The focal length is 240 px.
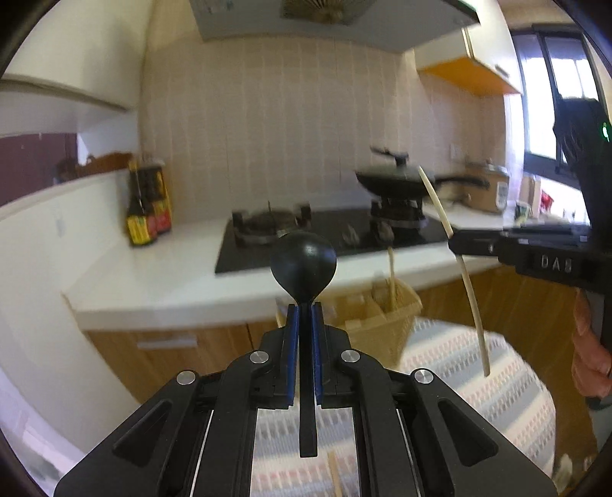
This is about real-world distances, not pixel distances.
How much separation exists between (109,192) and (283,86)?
715mm

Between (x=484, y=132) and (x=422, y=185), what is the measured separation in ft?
3.27

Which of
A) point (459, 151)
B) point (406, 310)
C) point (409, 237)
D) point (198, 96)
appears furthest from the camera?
point (459, 151)

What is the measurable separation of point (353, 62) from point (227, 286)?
992 millimetres

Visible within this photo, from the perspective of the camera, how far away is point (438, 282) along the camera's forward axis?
50.2 centimetres

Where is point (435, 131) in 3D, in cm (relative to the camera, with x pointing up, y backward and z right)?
(61.8, -94.3, 65.6)

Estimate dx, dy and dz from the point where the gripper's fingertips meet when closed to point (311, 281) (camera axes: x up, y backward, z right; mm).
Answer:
(20, 8, 3)

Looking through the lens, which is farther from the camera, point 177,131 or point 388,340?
point 177,131

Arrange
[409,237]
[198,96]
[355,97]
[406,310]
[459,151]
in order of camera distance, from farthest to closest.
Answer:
1. [459,151]
2. [355,97]
3. [198,96]
4. [409,237]
5. [406,310]

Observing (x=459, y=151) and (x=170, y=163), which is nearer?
(x=170, y=163)

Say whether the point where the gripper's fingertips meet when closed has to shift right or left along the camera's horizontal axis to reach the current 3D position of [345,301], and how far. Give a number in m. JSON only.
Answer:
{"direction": "right", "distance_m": 0.057}

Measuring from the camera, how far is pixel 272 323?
1.396ft

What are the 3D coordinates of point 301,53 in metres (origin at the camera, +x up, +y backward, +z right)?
(0.799, -0.687, -0.020)

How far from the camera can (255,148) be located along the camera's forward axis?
2.675 ft

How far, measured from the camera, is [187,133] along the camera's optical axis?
0.72 meters

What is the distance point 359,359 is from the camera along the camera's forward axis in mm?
75

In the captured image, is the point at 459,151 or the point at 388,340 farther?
the point at 459,151

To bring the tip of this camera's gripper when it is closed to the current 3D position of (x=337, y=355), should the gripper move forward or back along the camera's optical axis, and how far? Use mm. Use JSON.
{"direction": "back", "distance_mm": 50}

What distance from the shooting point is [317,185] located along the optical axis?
92.9 cm

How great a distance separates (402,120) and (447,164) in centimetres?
36.9

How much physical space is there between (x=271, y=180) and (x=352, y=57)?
2.168ft

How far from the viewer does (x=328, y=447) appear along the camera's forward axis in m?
0.23

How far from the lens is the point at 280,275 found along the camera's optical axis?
126mm

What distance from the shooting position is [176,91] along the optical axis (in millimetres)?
639

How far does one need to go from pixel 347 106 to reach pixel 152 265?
90.1 centimetres

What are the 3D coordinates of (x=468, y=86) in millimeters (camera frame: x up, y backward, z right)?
(909, -796, 883)

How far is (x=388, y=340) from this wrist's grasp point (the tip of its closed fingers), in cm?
21.2
